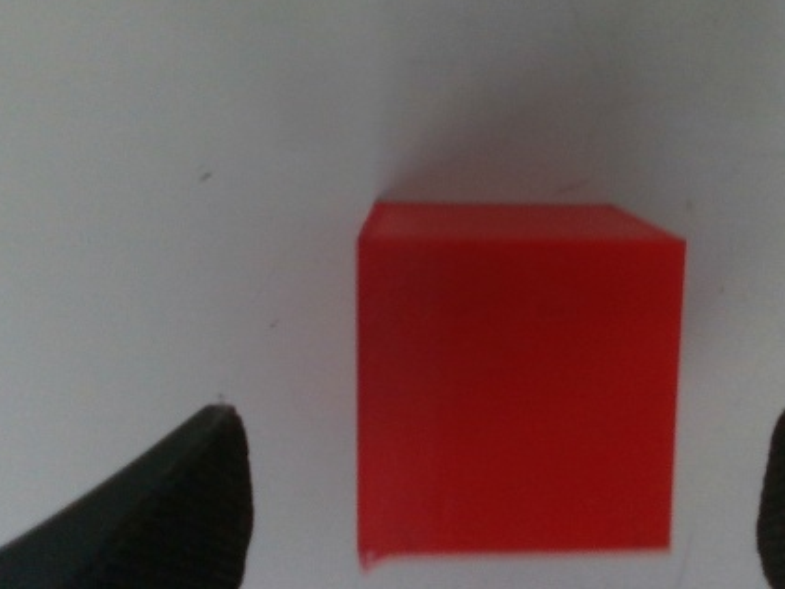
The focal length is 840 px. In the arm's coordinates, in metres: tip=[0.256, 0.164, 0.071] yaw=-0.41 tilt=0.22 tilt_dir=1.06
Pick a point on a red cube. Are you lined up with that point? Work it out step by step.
Red cube: pixel (521, 294)
Where the gripper would land: (498, 441)
Offset right in the picture ≈ 0.004 m
Offset up in the picture ≈ 0.024 m
Picture right, in the arm's axes = (cos(yaw), sin(yaw)) = (cos(-0.41), sin(-0.41)) = (0.917, -0.399)
Picture up, in the arm's axes = (-sin(yaw), cos(yaw)) = (0.399, 0.917)
Move = offset right × picture right + offset up × picture up = 0.004 × (0.917, -0.399) + 0.024 × (0.399, 0.917) = (0.013, 0.020) m
Target = tip + move = (0.256, 0.164) + (0.013, 0.020) = (0.269, 0.184) m
Distance to move = √(0.013² + 0.020²) = 0.024 m
Lined up (within 0.02 m)? 0.024 ≥ 0.02, so no
